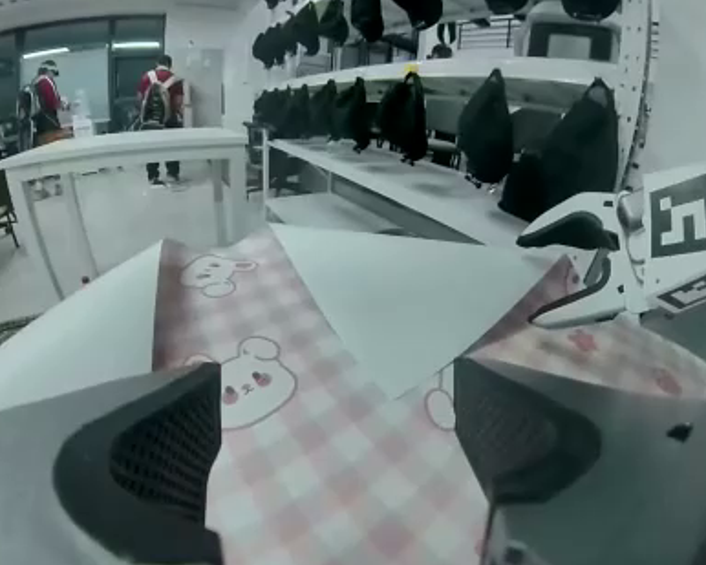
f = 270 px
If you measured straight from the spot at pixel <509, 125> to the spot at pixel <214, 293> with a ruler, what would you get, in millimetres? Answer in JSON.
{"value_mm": 621}
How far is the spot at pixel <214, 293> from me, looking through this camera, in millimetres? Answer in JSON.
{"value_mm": 278}
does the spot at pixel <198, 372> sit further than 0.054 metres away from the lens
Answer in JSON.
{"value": true}
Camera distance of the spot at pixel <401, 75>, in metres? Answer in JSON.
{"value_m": 0.68}
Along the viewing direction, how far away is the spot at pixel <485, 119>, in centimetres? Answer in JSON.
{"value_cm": 48}
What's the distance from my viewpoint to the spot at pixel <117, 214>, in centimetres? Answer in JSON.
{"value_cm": 184}
